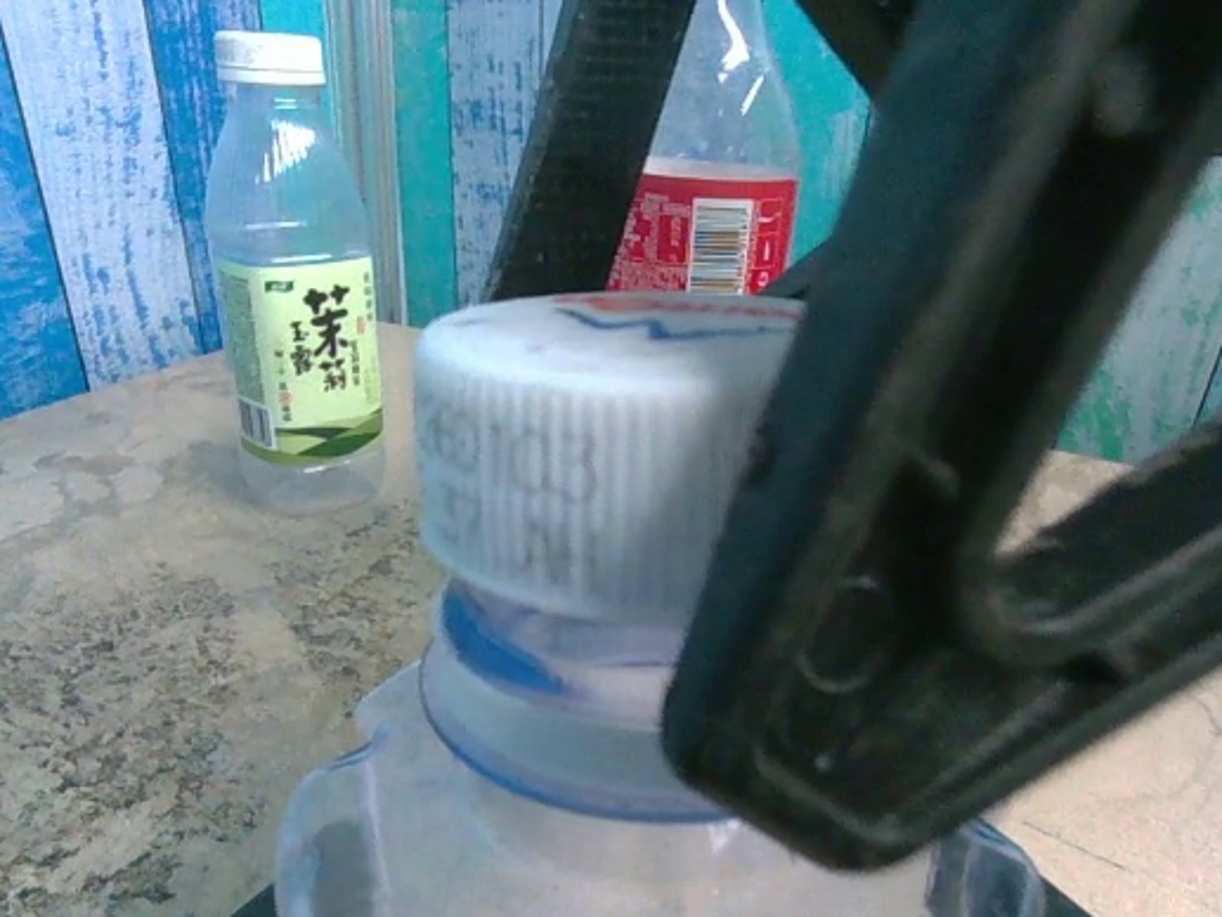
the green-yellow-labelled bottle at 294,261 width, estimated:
0.064 m.
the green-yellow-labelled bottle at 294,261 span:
0.193 m.
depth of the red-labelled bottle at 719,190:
0.290 m.
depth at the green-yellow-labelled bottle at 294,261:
0.378 m.
